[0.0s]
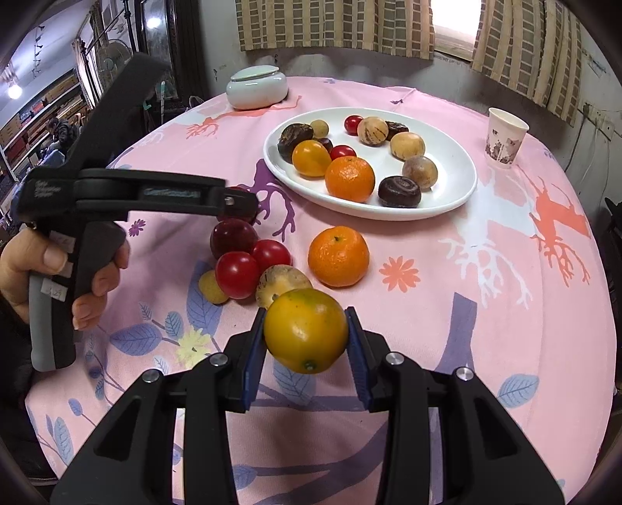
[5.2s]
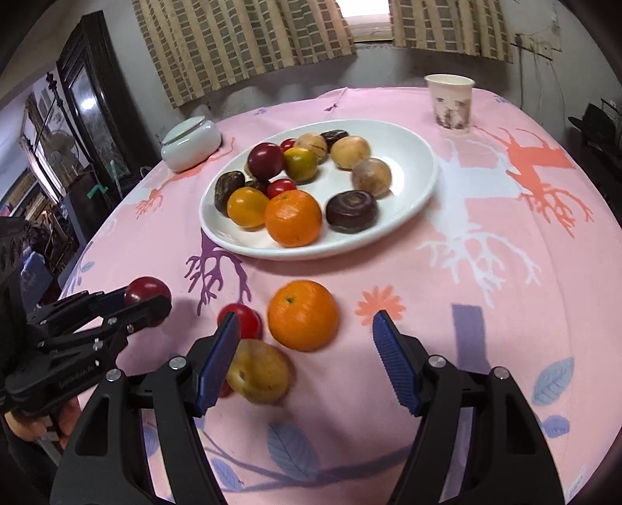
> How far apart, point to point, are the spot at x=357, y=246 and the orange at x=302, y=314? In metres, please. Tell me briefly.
That's roughly 0.059 meters.
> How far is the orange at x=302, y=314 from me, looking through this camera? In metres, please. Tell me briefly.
Looks like 0.130 meters.
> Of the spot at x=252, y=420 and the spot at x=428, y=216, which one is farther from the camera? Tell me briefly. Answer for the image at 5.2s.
I think the spot at x=428, y=216.
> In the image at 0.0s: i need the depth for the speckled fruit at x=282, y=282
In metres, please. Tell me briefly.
That's 0.145 meters.
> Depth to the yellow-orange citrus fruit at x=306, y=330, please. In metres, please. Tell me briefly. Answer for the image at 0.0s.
Looks like 0.091 meters.
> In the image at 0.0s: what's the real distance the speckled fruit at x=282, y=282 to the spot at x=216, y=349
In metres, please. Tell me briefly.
It comes to 0.072 meters.
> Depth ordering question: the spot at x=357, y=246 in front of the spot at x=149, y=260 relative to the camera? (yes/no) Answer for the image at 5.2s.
yes
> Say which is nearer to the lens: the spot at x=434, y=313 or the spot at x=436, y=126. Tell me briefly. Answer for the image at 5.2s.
The spot at x=434, y=313, it seems.
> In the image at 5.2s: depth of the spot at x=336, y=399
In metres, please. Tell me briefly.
Somewhere near 0.120 meters.
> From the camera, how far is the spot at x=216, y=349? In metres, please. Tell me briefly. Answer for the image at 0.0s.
0.152 meters from the camera.
